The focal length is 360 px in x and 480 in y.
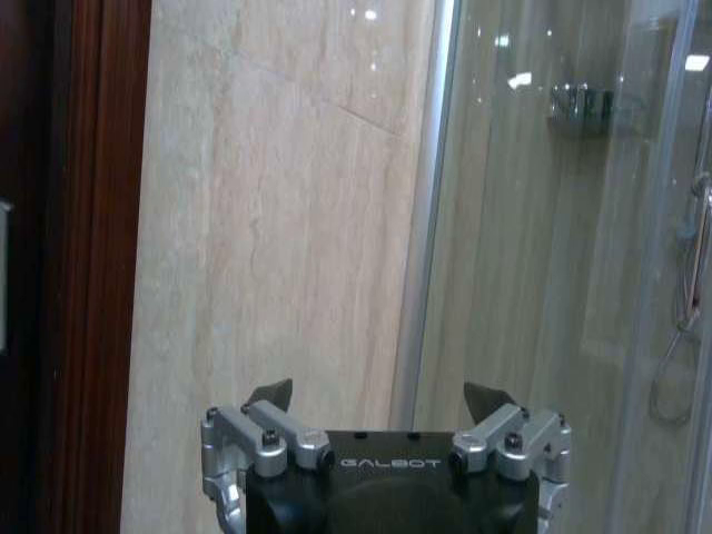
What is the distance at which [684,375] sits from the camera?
1.589 feet

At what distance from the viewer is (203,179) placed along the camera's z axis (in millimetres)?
473

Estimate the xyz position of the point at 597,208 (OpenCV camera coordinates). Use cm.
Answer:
(37.4, -7.5, 56.7)

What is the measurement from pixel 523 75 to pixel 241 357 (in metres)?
0.62

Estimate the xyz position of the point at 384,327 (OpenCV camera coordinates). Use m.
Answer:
(0.047, 0.086, 0.743)

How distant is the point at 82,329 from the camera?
391mm

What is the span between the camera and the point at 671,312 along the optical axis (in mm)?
493

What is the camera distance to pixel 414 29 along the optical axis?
704 mm

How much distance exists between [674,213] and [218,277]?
0.64 meters

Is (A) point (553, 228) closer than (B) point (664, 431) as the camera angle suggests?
No

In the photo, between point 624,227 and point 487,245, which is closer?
point 624,227

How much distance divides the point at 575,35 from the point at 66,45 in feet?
2.38

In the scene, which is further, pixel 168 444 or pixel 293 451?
pixel 168 444

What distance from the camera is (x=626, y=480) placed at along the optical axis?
1.695 ft

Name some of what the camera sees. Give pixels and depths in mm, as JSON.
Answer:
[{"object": "beige tiled wall", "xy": [279, 224], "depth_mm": 556}]

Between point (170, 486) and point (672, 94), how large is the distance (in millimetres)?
819

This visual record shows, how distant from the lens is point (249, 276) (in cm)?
53.7

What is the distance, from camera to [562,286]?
597 mm
